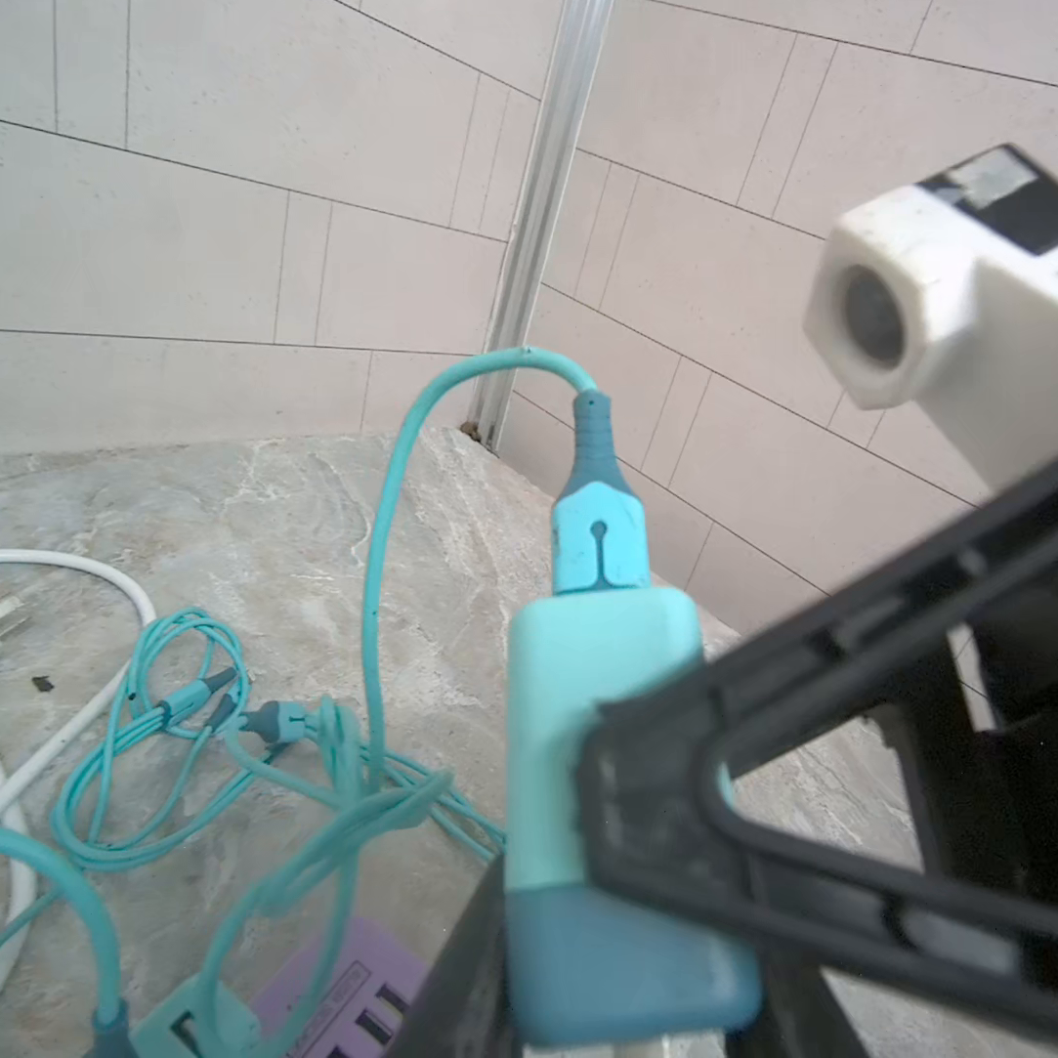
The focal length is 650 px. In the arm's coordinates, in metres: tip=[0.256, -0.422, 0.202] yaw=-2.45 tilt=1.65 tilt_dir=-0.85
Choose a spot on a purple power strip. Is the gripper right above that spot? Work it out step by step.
Purple power strip: at (355, 1023)
Spot straight below the gripper: (607, 887)
Error right in the picture: about -0.036 m
Error up in the picture: about 0.073 m (measured parallel to the ground, though from here the point appears below the landing spot)
Picture right, in the arm's axes = (cos(yaw), sin(yaw)) = (cos(-2.45), sin(-2.45)) = (-0.770, -0.638)
Picture up, in the arm's axes = (-sin(yaw), cos(yaw)) = (0.638, -0.770)
Move = error right * picture right + error up * picture up = -0.036 * (-0.770, -0.638) + 0.073 * (0.638, -0.770) = (0.074, -0.033) m
Target = tip + move = (0.256, -0.422) + (0.074, -0.033) = (0.330, -0.455) m
Distance to move = sqrt(0.074^2 + (-0.033)^2) = 0.081 m
Lined up (within 0.02 m)? 0.081 >= 0.02, so no
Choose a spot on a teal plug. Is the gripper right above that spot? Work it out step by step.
Teal plug: at (615, 974)
Spot straight below the gripper: (607, 887)
Error right in the picture: about -0.004 m
Error up in the picture: about -0.022 m
Picture right, in the arm's axes = (cos(yaw), sin(yaw)) = (cos(-2.45), sin(-2.45)) = (-0.770, -0.638)
Picture up, in the arm's axes = (-sin(yaw), cos(yaw)) = (0.638, -0.770)
Move = error right * picture right + error up * picture up = -0.004 * (-0.770, -0.638) + (-0.022) * (0.638, -0.770) = (-0.011, 0.019) m
Target = tip + move = (0.256, -0.422) + (-0.011, 0.019) = (0.245, -0.403) m
Distance to move = sqrt((-0.011)^2 + 0.019^2) = 0.022 m
Lined up (within 0.02 m)? 0.022 >= 0.02, so no
